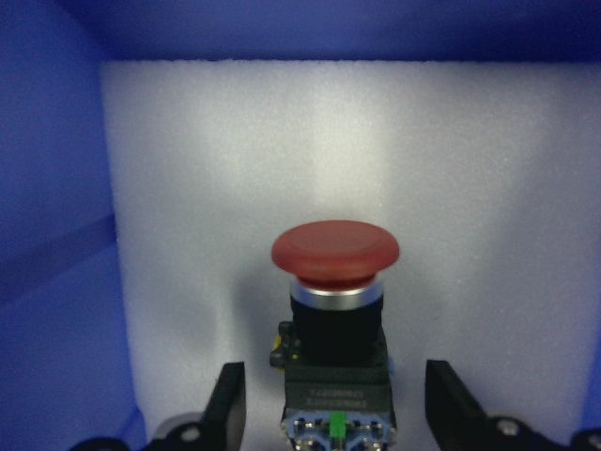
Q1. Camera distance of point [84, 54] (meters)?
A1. approx. 0.137 meters

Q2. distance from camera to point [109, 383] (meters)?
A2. approx. 0.161 meters

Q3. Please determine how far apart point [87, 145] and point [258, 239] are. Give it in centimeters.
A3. approx. 6.5 centimeters

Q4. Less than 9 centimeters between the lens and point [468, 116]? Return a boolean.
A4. false

